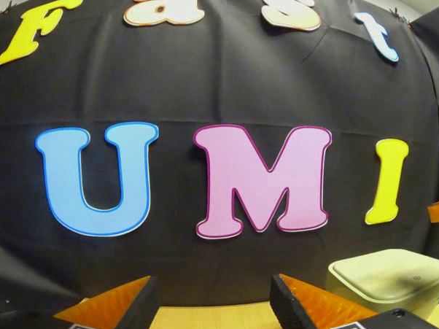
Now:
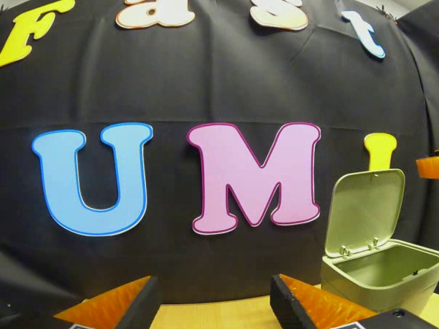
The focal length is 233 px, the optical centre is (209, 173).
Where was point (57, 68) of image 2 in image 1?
[64, 64]
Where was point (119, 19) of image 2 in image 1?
[127, 16]
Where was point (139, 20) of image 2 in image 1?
[148, 17]
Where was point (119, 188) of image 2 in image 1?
[122, 188]
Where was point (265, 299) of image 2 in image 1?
[266, 304]
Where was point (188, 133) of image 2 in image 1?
[195, 134]
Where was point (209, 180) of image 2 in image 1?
[215, 183]
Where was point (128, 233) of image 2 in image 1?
[130, 234]
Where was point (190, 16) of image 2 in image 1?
[200, 14]
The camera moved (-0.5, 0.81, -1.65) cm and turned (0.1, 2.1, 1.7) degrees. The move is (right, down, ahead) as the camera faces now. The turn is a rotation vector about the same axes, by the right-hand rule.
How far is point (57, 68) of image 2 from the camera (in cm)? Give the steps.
Match in image 1: (64, 64)
Lens distortion: too large to triangulate
Depth by eye ≈ 51.8 cm
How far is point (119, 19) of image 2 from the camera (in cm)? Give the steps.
Match in image 1: (127, 16)
Lens distortion: too large to triangulate
Depth by eye ≈ 53.6 cm
